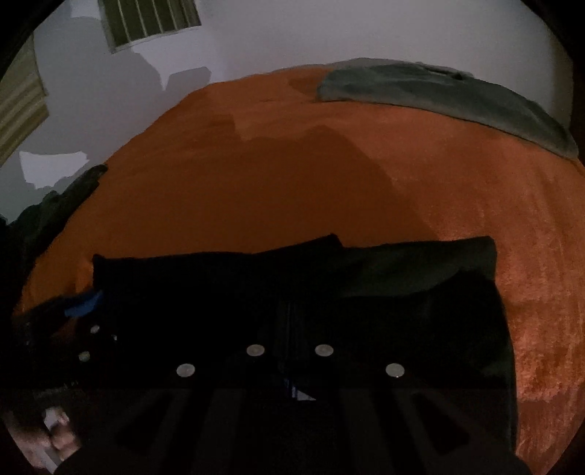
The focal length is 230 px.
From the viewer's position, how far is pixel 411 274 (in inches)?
5.08

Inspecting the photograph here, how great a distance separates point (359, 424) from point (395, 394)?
0.057ft

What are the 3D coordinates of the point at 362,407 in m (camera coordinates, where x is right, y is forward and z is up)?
(0.021, 0.052, -0.048)

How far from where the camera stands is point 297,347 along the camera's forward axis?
0.086 meters

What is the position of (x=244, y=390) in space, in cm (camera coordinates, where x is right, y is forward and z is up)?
(-1.5, 6.0, -4.6)

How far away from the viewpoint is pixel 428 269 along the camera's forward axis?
128mm

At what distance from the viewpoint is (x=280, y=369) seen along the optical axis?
0.078 metres

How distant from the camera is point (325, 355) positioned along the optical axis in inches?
3.11

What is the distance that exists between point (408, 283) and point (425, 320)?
2.7cm

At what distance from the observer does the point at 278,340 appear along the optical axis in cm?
9.0

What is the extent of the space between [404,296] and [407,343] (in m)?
0.030

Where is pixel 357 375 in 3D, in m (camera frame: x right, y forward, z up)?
(0.023, 0.067, -0.045)

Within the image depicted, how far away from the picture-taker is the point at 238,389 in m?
0.061

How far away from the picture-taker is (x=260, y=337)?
94 mm

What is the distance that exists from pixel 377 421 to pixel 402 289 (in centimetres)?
9.7

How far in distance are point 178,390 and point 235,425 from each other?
0.079ft

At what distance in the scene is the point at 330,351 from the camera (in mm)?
82
